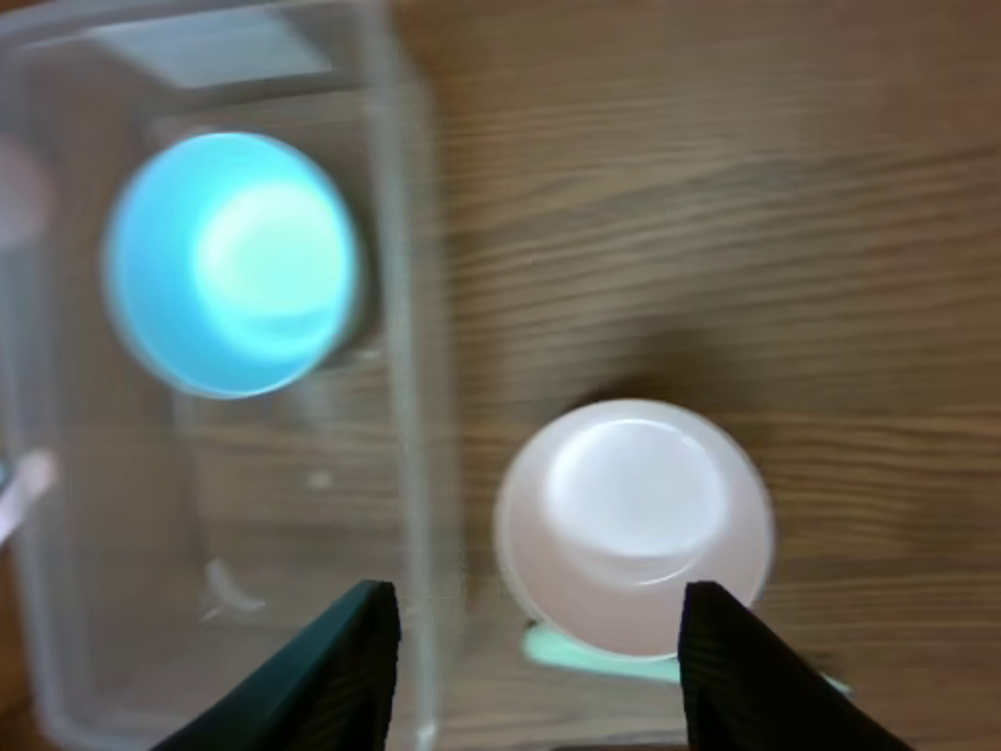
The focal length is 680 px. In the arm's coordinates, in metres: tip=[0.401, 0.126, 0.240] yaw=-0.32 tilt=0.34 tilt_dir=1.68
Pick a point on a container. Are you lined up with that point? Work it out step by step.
Container: at (228, 507)
Where the gripper would land: (601, 383)
Gap right in the image ≈ -0.213 m
Gap up in the image ≈ -0.079 m
Image right, in the arm's axes = (cos(yaw), sin(yaw)) = (cos(-0.32), sin(-0.32)) = (0.949, -0.315)
Image up, in the arm's axes = (-sin(yaw), cos(yaw)) = (0.315, 0.949)
Move = gap right × image right + gap up × image up = -0.213 × (0.949, -0.315) + (-0.079) × (0.315, 0.949) = (-0.227, -0.008) m
Goal = tip + move = (0.401, 0.126) + (-0.227, -0.008) = (0.174, 0.118) m
Length of the move = √((-0.227)² + (-0.008)²) = 0.227 m
Lined up (within 0.02 m)? 0.227 ≥ 0.02, so no
